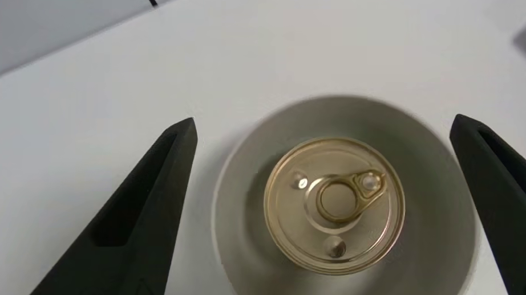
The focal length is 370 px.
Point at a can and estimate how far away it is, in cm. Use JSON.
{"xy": [333, 191], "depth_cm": 19.9}
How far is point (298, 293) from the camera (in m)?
0.197
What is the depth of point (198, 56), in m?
0.286
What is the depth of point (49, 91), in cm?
28.4
